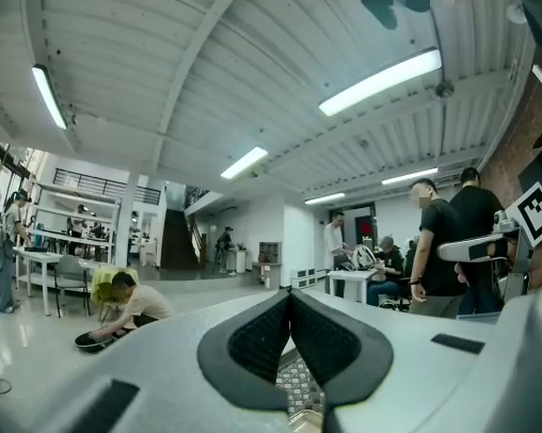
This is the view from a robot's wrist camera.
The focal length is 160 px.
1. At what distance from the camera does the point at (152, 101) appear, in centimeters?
About 156.7 cm.
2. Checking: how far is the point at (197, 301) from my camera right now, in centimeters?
289.2 cm, roughly.
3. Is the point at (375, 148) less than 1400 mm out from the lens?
no
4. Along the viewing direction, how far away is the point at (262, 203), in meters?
4.956 m from the camera.
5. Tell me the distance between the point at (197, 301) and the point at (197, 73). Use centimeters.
I'd say 362.4 cm.
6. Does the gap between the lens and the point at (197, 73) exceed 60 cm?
yes
